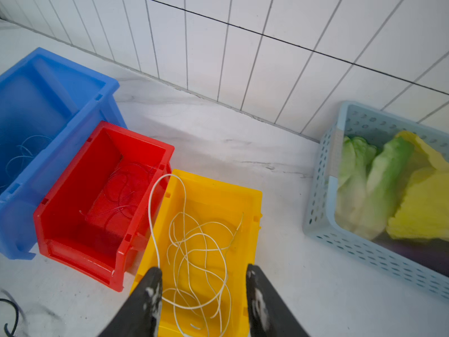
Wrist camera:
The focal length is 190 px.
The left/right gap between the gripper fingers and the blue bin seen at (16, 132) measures 0.30 m to the left.
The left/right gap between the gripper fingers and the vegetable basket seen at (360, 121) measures 0.26 m to the right.
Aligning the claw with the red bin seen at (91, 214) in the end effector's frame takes 0.18 m to the left and 0.10 m down.
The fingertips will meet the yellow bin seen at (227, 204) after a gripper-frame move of 0.03 m to the right, 0.08 m down and 0.16 m forward.
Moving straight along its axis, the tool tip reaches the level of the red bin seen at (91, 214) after 0.17 m.
